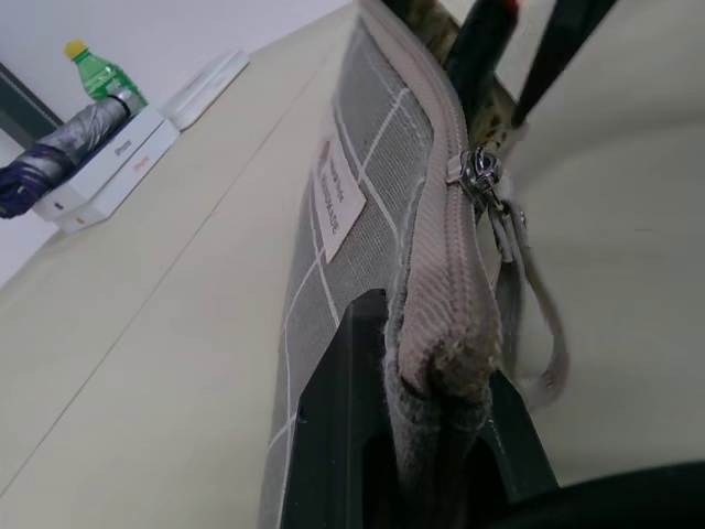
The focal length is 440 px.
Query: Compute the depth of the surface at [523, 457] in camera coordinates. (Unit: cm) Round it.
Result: 6 cm
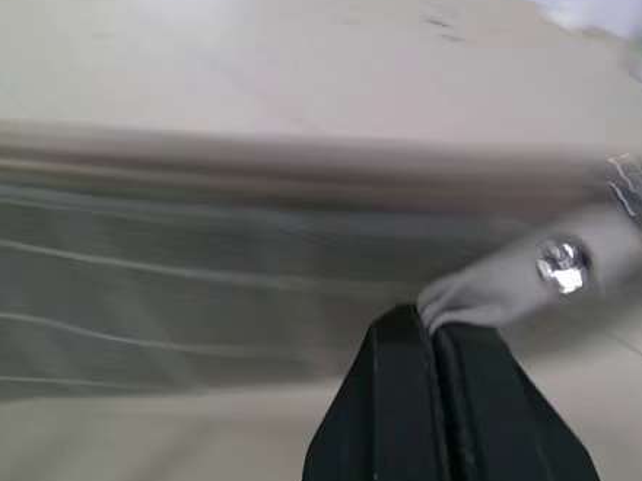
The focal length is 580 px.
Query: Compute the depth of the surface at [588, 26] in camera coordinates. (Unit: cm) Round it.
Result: 59 cm
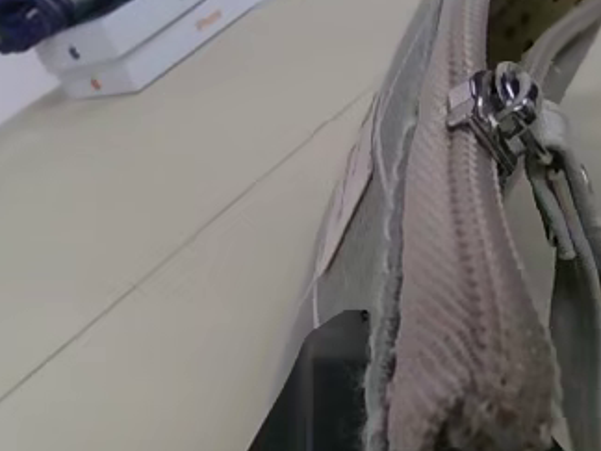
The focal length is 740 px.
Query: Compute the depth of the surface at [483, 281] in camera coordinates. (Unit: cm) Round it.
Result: 6 cm
